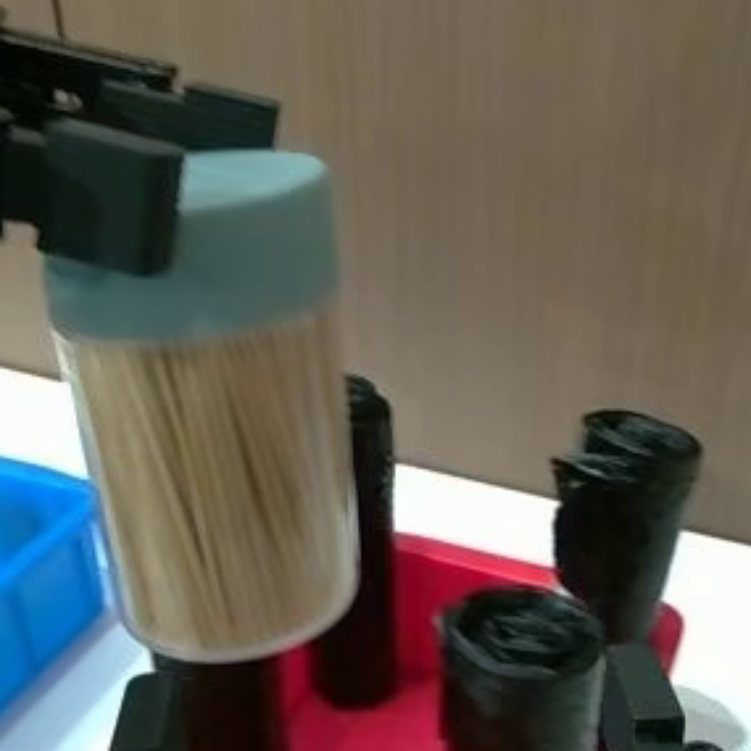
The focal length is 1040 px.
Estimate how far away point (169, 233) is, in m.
0.145
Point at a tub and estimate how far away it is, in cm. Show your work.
Pixel: (204, 430)
Endpoints: (76, 419), (347, 398)
Size in pixels = sqrt((347 - 76)**2 + (419 - 398)**2) = 272 px
Actual size ~ 4.6 cm
Distance = focal length * actual size / size in pixels = 1040 * 4.6 / 272 = 17.6 cm
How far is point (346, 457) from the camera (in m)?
0.190
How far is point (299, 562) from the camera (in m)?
0.181
